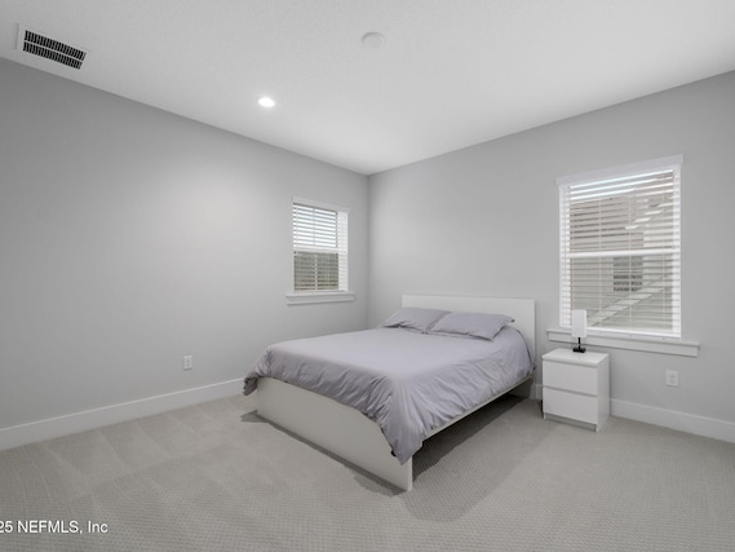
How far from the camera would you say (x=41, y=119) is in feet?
8.89

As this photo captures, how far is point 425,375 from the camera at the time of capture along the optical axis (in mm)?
2259

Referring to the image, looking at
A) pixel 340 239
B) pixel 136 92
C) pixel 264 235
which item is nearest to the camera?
pixel 136 92

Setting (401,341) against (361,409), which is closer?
(361,409)

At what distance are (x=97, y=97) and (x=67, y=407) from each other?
2.38 meters

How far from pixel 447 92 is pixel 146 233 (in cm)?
275

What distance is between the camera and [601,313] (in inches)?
125

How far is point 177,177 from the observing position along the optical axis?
3395mm

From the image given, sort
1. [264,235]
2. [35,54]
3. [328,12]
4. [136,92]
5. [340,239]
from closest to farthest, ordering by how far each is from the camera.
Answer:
[328,12] → [35,54] → [136,92] → [264,235] → [340,239]

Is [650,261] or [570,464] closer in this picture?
[570,464]

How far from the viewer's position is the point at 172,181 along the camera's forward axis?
336 cm

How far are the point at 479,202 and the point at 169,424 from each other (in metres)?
3.57

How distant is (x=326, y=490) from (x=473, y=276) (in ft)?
8.90

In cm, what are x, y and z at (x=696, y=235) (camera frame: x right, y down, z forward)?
(246, -30, 268)

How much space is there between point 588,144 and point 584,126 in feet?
0.57

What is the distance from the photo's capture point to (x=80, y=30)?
2269 millimetres

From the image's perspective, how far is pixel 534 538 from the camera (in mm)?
1631

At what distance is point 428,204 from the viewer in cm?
447

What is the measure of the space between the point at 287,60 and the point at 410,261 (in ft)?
9.00

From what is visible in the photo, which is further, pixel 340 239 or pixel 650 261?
pixel 340 239

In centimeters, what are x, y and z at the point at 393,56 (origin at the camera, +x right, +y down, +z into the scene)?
(17, -145, 243)

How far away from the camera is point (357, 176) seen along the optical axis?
5058mm

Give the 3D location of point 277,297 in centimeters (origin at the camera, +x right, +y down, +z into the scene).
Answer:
(-100, 24, 413)
